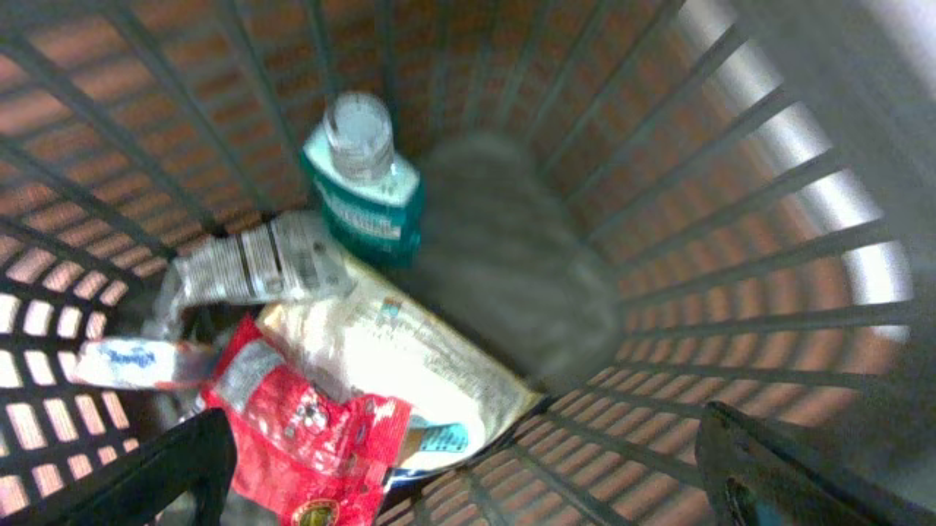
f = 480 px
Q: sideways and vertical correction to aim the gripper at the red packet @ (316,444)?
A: Aligning the claw with the red packet @ (316,444) in the gripper's frame takes 8.8 centimetres left and 14.2 centimetres down.
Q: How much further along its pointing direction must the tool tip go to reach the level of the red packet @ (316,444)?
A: The along-axis distance from the fingertips to the red packet @ (316,444) works out to 12.8 centimetres.
